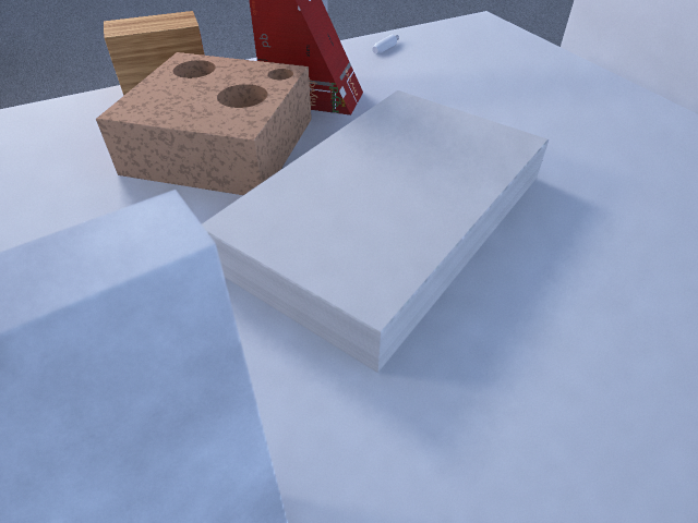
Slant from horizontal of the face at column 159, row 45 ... 90 degrees
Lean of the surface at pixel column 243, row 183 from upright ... 0 degrees
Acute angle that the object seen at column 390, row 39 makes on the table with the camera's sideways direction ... 54 degrees
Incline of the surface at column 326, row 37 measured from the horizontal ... 64 degrees
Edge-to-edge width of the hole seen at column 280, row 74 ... 0.02 m
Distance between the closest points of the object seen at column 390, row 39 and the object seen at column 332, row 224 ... 0.15 m
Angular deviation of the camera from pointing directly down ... 45 degrees
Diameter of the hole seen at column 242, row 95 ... 0.04 m
